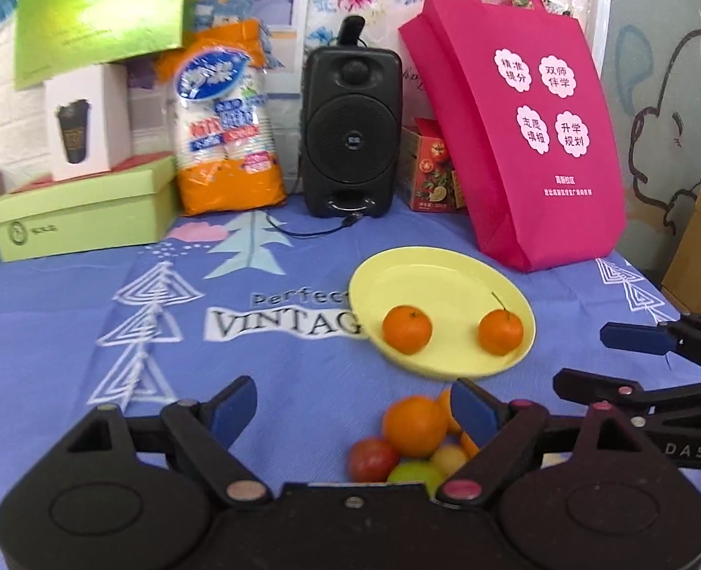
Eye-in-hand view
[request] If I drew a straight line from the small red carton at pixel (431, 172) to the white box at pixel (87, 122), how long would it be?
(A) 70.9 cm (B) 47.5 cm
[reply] B
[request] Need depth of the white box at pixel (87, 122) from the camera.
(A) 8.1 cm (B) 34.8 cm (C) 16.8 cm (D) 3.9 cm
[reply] B
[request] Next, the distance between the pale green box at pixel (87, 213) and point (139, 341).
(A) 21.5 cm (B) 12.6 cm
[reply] A
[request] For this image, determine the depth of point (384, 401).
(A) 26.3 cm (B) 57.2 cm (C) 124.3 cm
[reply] A
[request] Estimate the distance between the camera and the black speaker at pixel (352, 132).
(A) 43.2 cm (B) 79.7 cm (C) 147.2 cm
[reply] A
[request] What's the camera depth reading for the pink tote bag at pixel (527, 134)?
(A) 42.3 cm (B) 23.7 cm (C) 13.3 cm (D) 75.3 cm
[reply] A
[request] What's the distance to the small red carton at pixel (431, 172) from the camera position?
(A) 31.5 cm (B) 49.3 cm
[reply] B
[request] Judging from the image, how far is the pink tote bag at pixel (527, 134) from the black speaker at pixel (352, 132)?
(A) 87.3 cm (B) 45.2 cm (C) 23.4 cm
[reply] C
